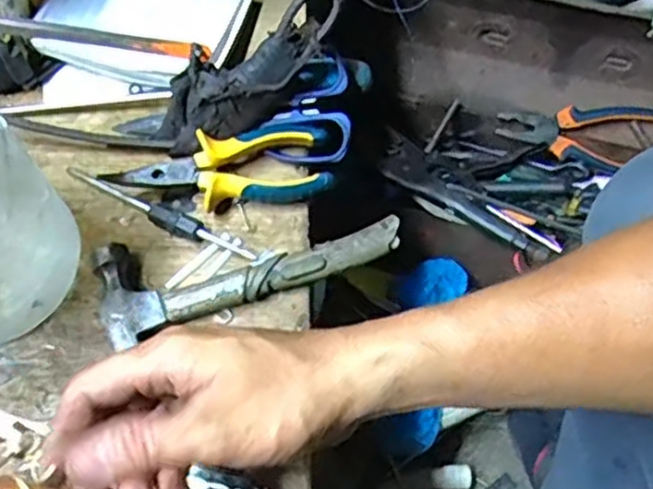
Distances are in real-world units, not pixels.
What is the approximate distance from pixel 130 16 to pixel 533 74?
0.467 metres

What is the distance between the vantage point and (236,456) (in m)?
0.295

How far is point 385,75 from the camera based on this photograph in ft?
2.704

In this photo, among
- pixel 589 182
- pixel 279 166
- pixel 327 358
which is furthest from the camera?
pixel 589 182

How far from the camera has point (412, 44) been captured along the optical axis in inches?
32.18

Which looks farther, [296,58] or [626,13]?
[626,13]

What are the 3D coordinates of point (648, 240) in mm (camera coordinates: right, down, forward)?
(145, -2, 325)

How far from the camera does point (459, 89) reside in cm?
85.1

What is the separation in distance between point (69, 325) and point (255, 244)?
0.454 feet

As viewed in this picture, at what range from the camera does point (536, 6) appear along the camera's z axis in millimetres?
750

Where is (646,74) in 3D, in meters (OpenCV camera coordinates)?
(0.345, -0.184, 0.776)

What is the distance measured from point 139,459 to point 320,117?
29.6cm

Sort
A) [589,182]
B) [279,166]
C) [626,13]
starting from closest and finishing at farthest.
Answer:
1. [279,166]
2. [626,13]
3. [589,182]

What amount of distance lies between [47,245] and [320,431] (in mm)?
254

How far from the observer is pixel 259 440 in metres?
0.295

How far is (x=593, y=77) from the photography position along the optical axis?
0.806 metres

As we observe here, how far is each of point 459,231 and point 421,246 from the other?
0.172 ft

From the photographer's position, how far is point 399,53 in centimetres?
82.0

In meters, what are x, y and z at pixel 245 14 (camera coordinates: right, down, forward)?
(-0.064, -0.182, 0.573)

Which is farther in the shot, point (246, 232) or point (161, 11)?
point (161, 11)

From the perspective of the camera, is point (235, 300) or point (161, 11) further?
point (161, 11)

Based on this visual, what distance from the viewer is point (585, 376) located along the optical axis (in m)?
0.325

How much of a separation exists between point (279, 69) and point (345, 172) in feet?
0.857
